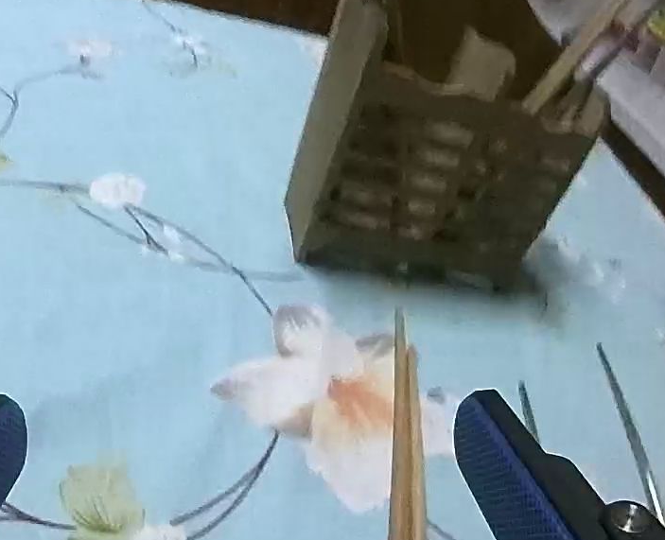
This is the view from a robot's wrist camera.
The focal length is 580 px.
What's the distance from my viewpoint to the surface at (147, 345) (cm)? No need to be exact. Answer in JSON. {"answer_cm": 23}
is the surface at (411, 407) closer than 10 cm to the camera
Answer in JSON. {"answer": false}
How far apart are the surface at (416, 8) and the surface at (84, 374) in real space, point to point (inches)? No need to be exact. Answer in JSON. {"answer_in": 10}
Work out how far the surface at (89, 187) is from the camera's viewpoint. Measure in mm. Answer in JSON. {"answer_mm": 293}
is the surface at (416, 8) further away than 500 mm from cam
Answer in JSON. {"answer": false}
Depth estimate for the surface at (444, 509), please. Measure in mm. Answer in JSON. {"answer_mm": 228}
